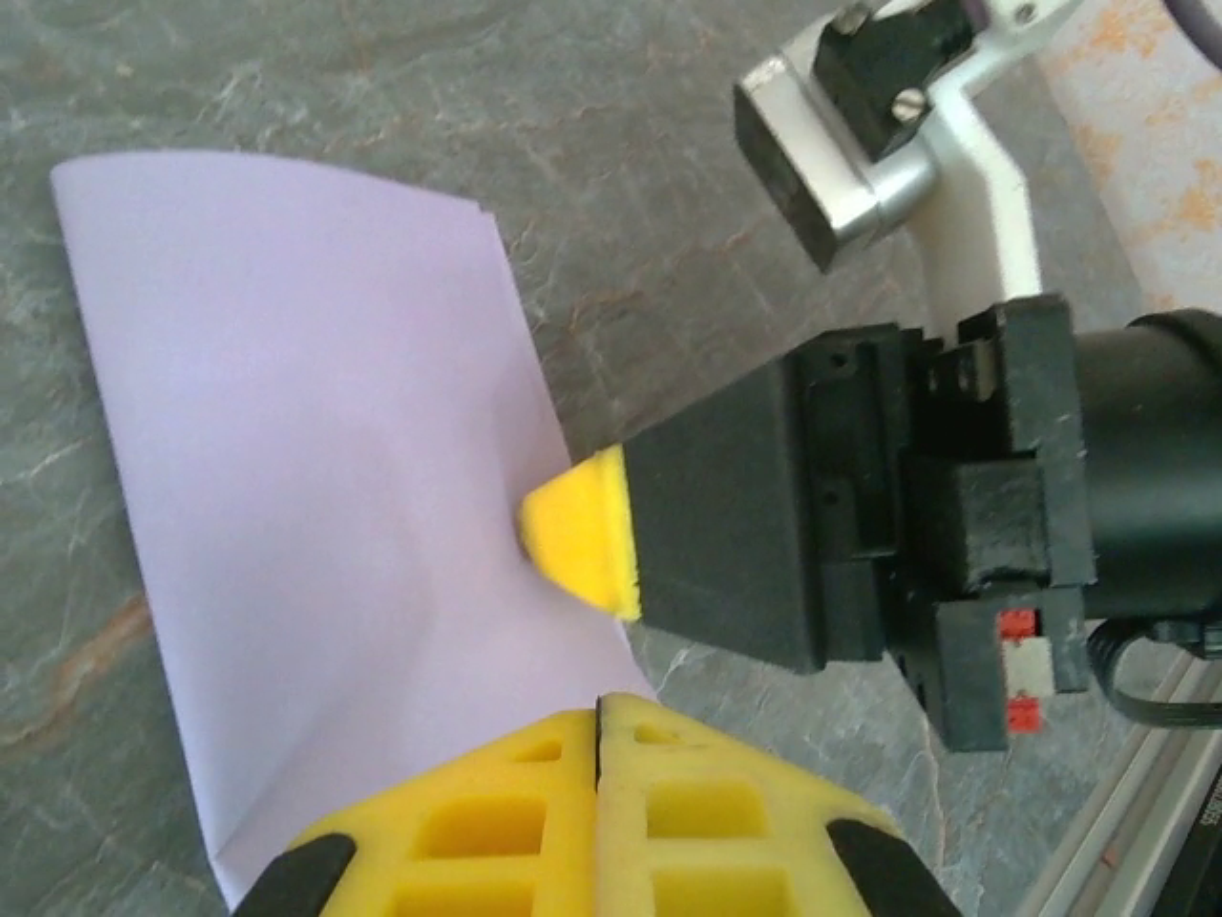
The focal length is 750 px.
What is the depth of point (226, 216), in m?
0.156
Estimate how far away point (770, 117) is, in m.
0.146
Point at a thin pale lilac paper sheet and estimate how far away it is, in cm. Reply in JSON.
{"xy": [333, 419], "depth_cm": 15.7}
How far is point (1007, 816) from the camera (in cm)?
24.8
